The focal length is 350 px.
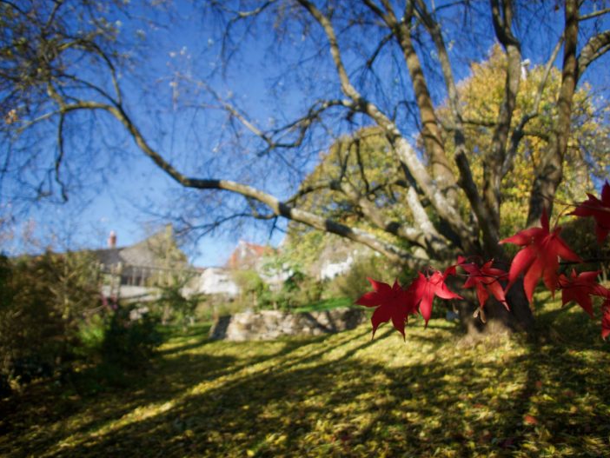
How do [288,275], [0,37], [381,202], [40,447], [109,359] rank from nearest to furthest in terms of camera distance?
1. [40,447]
2. [0,37]
3. [109,359]
4. [381,202]
5. [288,275]

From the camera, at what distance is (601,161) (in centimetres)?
814

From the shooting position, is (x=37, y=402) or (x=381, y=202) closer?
(x=37, y=402)

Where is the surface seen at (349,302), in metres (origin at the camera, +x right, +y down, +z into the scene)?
(1.71, 2.78, 13.49)

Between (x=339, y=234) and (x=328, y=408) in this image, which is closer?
(x=328, y=408)

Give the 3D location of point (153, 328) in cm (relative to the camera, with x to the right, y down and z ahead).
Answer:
(-314, 205, 735)

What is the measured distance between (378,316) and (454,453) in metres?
1.77

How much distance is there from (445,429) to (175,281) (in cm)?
1148

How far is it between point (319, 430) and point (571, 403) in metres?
1.92

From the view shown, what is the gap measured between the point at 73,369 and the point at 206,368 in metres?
2.14

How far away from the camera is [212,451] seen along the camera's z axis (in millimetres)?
2972

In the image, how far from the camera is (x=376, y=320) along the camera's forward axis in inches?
42.9

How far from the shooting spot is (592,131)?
8.66 metres

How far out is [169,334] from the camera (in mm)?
10694

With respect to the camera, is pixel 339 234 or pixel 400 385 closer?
pixel 400 385

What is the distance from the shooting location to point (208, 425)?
11.8 feet

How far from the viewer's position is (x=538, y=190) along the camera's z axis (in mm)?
4207

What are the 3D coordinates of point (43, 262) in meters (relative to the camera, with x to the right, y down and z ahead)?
(-5.82, 0.75, 7.88)

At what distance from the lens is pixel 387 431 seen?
9.01ft

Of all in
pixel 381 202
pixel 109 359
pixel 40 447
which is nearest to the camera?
pixel 40 447

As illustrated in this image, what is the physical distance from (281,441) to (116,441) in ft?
5.73

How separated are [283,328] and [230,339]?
157 cm

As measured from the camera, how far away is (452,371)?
3.93 metres
